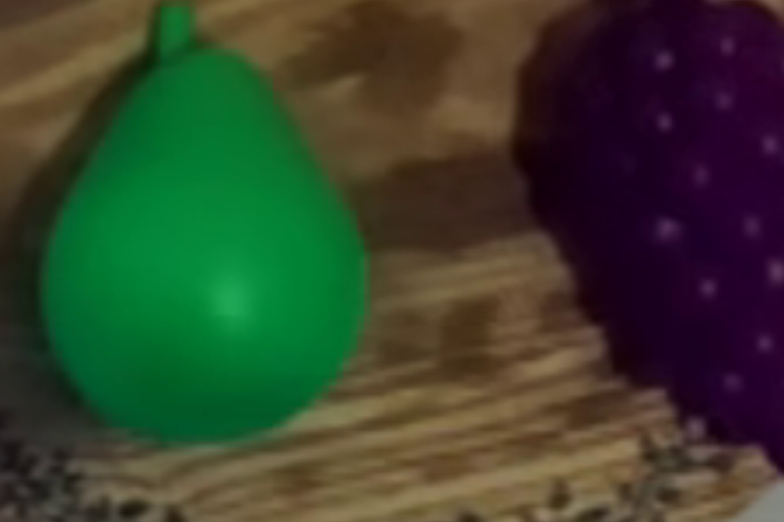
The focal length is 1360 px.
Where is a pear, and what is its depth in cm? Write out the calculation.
Position in the image: (208, 250)
Edges: (133, 431), (287, 116)
Apparent size = √((287 - 133)² + (431 - 116)²) = 351 px
Physical size ≈ 7.5 cm
Distance from the camera = focal length · physical size / apparent size = 1360 · 7.5 / 351 = 29.1 cm
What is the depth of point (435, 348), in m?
0.342
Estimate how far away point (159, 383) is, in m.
0.276
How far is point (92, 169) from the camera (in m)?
0.279
